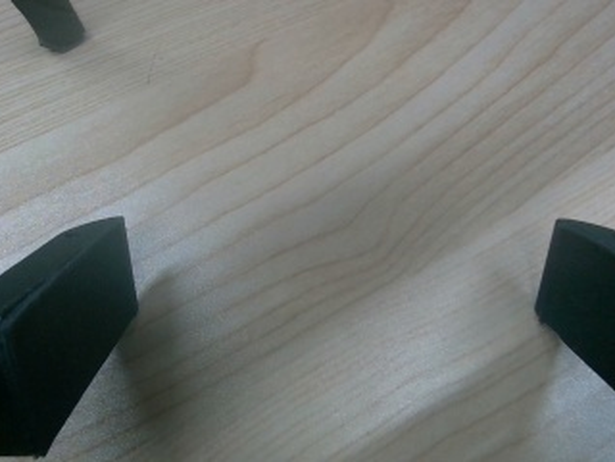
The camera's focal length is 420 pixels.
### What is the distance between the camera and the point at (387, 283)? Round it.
0.13 m.

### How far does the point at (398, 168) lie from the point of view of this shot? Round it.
0.15 m.

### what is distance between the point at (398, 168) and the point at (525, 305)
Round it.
0.06 m.

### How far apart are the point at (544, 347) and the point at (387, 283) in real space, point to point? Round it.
0.05 m.

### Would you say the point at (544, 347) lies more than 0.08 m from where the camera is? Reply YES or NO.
YES.

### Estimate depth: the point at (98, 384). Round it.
0.12 m.

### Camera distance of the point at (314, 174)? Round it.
0.14 m.

